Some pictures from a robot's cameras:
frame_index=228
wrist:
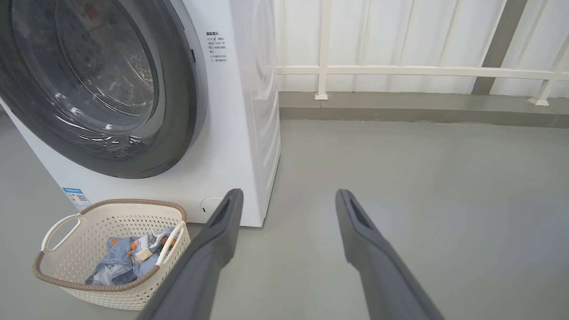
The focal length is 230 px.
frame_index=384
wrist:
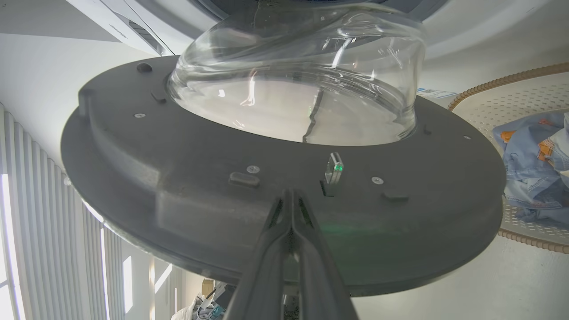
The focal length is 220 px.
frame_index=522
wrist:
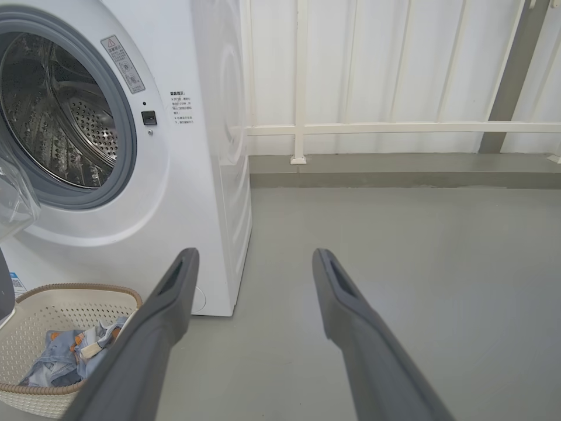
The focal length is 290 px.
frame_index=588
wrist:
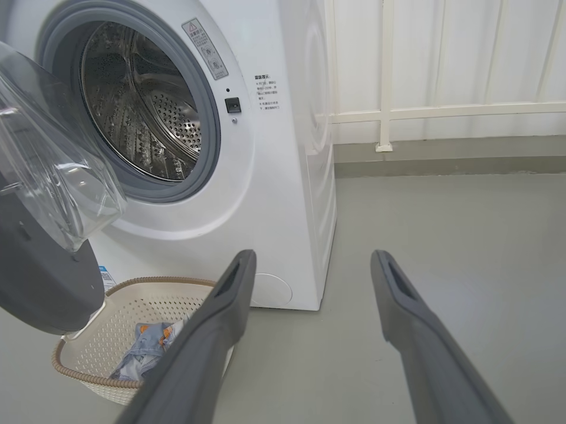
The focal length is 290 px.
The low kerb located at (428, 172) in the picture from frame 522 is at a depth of 1179 mm.
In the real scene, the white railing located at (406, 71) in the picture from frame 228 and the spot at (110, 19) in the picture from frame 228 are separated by 1100 mm, point to point.
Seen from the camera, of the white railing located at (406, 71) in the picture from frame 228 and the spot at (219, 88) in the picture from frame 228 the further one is the white railing located at (406, 71) in the picture from frame 228.
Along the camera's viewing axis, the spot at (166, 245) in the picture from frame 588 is 605 mm out.
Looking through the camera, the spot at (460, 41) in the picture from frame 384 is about 303 mm away.
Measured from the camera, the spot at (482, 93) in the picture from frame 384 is 371 mm away.
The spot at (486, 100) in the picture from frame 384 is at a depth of 379 mm.
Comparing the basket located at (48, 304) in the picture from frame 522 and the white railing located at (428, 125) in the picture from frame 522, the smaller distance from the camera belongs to the basket.
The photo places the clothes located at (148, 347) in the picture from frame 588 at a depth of 541 mm.
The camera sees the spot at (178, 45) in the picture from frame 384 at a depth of 427 mm.
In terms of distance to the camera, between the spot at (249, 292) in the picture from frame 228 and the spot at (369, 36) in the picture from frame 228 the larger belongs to the spot at (369, 36) in the picture from frame 228.
